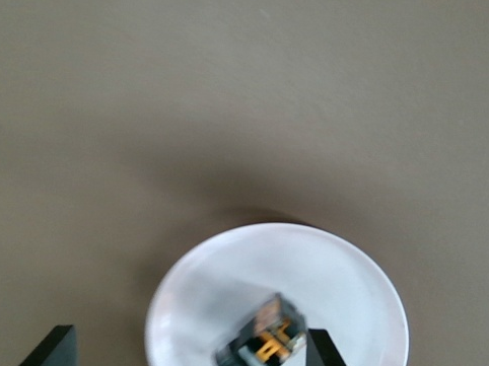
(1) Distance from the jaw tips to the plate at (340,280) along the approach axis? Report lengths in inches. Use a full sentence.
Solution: Depth-wise, along the approach, the plate at (340,280) lies in front of the fingers by 4 in.
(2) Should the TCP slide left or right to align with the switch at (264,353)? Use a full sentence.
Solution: Relative to my fingers, the switch at (264,353) is on my right.
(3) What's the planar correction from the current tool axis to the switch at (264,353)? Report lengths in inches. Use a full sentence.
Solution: It's 2 in to the right and 2 in down in the gripper's frame.
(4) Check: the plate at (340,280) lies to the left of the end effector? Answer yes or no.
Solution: no
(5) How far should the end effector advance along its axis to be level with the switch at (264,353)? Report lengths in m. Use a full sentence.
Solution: Counting only the direction the gripper points, the switch at (264,353) is ahead of the jaw tips by 0.09 m.
